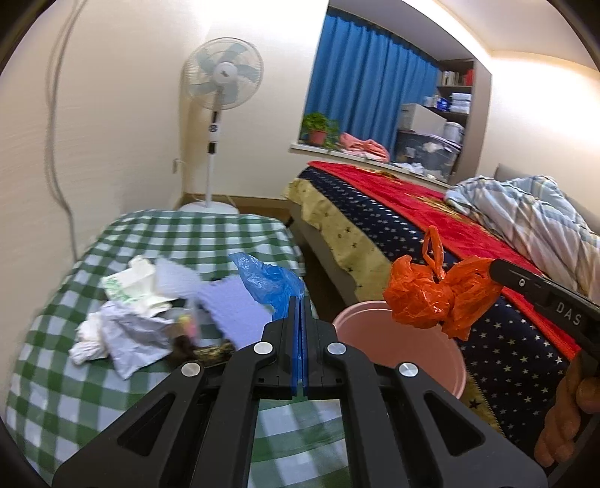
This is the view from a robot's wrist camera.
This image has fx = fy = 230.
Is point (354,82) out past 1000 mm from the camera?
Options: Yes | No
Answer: Yes
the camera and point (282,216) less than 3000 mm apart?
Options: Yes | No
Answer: Yes
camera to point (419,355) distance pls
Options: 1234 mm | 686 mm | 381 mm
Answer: 381 mm
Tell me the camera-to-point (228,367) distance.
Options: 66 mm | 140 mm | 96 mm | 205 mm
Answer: 66 mm
